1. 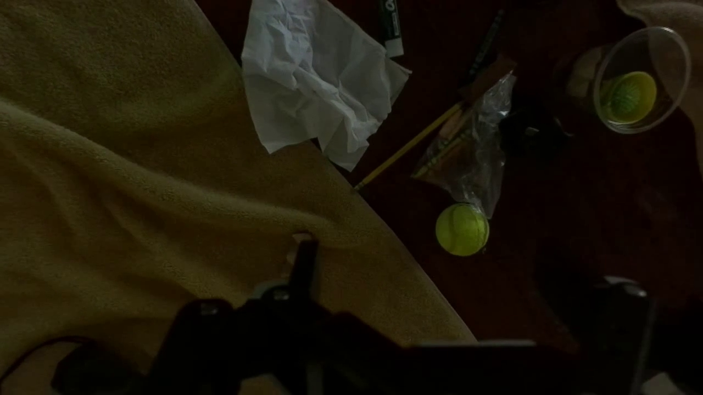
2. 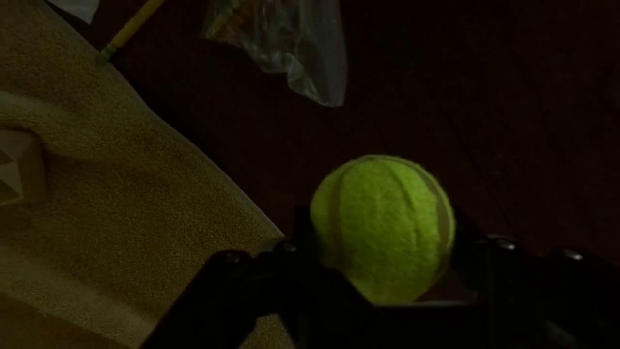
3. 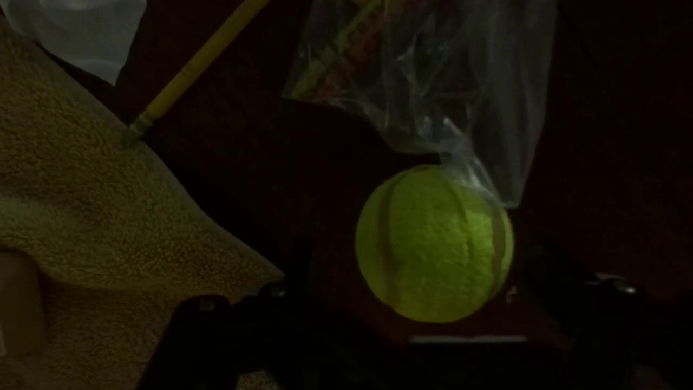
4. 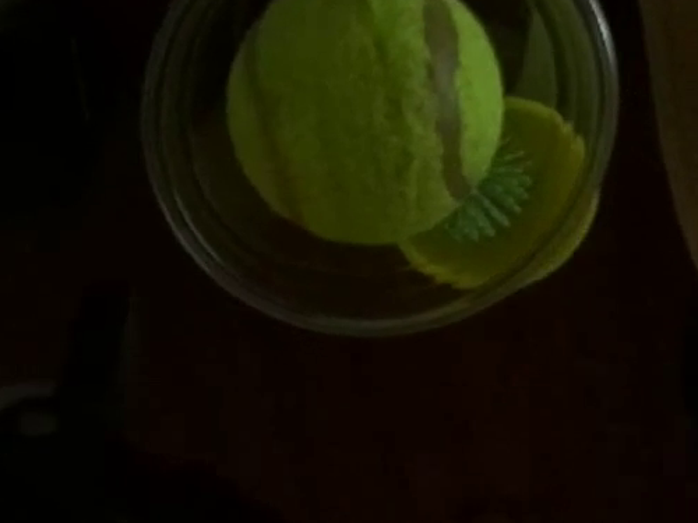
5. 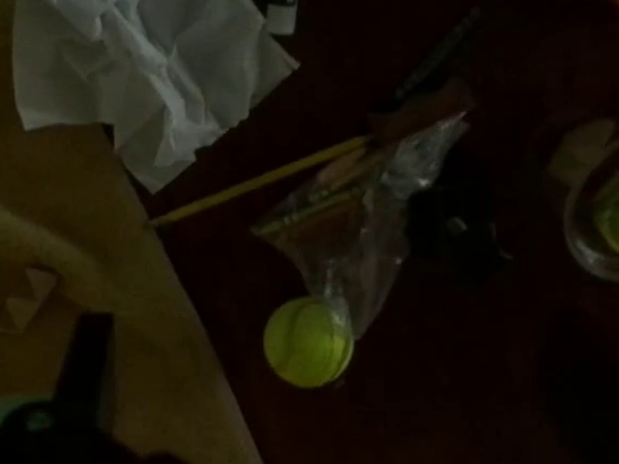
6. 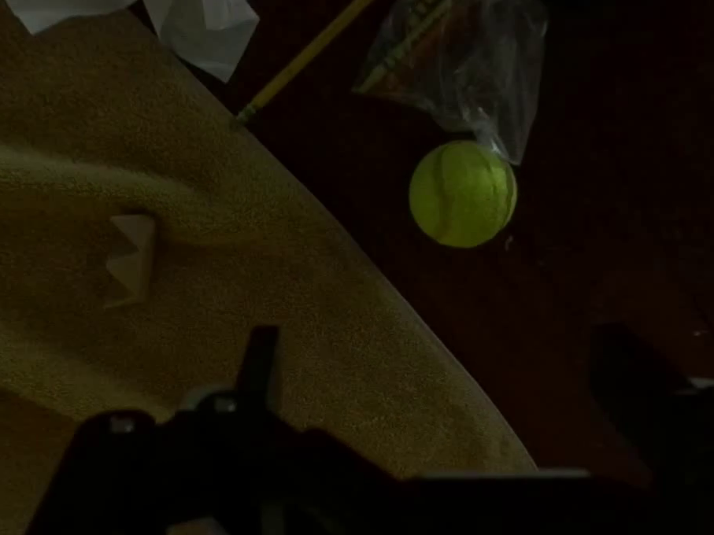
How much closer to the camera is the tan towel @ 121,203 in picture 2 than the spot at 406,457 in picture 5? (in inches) 14.9 inches
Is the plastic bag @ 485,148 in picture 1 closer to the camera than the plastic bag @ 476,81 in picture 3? no
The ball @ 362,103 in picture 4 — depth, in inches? 6.8 inches
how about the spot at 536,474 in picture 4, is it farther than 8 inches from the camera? yes
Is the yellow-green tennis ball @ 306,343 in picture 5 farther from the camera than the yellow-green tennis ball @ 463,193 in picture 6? yes
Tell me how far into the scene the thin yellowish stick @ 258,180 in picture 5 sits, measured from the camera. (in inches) 21.5 inches
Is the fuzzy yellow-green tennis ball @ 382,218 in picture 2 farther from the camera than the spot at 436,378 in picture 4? no
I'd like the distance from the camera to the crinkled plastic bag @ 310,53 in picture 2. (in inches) 8.5 inches
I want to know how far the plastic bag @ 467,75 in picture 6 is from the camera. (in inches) 12.0 inches
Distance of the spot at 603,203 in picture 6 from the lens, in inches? 16.3 inches
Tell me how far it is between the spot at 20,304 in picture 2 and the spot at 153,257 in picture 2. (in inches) 5.1 inches
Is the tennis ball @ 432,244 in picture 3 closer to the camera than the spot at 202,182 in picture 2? yes
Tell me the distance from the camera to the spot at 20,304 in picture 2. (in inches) 12.7 inches
